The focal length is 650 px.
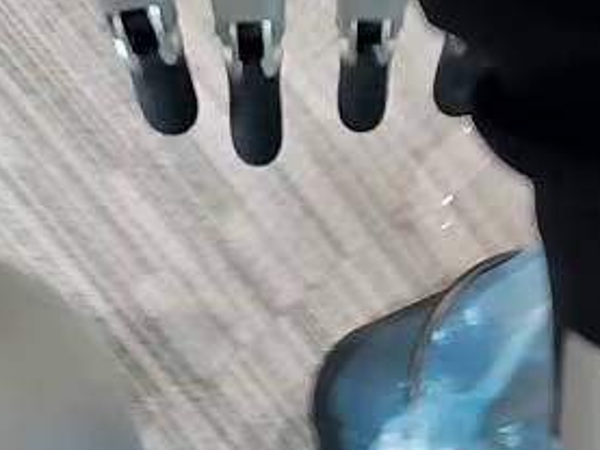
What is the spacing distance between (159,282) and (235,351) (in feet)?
0.296

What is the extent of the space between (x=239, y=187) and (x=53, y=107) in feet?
0.567

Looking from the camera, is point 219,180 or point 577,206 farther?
point 219,180

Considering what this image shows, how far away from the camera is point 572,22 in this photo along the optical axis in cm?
5.0

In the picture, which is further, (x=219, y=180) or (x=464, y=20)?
(x=219, y=180)

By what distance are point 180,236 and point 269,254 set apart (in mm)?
83

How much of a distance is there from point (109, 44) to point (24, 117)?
10.2 centimetres

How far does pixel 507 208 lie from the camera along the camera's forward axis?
71.5 centimetres

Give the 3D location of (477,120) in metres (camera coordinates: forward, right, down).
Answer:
(0.064, 0.018, -0.010)

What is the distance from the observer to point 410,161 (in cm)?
68.5

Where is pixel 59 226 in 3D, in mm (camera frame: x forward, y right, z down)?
(554, -200, 1)

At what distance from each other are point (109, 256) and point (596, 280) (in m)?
0.538

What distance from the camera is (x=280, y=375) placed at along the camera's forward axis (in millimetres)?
587

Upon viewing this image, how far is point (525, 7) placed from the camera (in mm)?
52

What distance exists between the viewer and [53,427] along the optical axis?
5.69 inches

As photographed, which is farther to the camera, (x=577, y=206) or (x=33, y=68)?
(x=33, y=68)

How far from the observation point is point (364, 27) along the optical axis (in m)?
0.146

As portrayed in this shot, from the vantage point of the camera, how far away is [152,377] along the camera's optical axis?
1.802 feet

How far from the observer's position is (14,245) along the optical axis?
1.769 ft

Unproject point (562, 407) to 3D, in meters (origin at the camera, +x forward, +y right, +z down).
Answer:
(0.070, 0.029, 0.020)

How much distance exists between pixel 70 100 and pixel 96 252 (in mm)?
136
